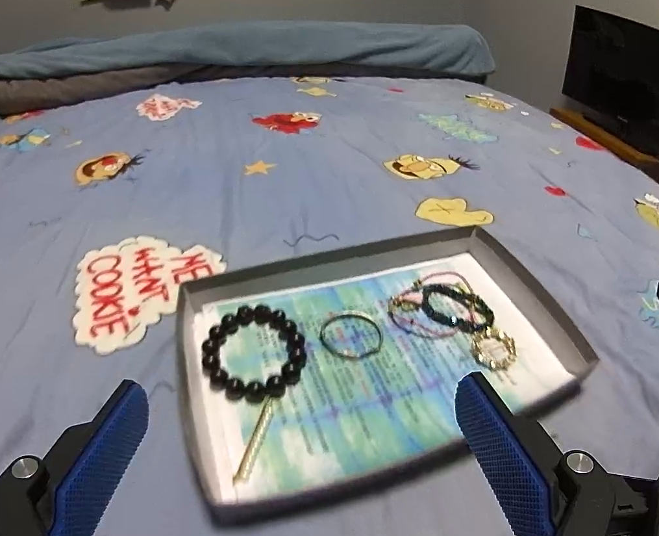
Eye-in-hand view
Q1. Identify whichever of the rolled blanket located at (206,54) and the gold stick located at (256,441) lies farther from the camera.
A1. the rolled blanket

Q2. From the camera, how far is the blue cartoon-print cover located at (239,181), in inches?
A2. 20.4 inches

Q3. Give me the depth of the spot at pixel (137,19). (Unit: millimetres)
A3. 1631 millimetres

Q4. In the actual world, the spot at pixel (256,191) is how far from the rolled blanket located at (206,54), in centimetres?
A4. 68.4 centimetres

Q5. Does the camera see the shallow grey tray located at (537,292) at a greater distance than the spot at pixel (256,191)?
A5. no

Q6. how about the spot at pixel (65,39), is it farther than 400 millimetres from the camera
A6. yes

